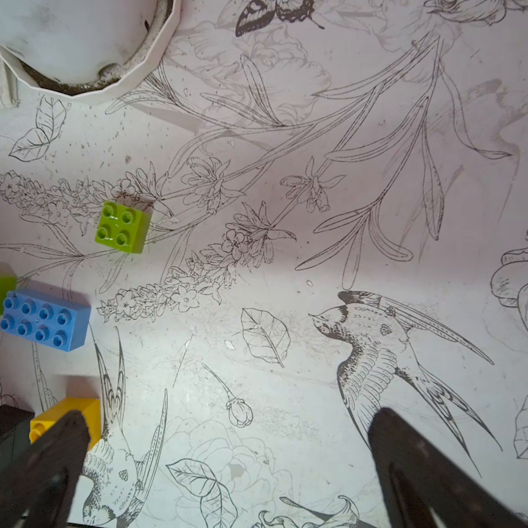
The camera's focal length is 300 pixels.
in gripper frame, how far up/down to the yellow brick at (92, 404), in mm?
The TCP, moving up or down in gripper coordinates to center on the yellow brick at (92, 404), needs to go 119 millimetres down.

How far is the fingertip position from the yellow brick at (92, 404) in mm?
The distance from the fingertips to the yellow brick at (92, 404) is 193 millimetres.

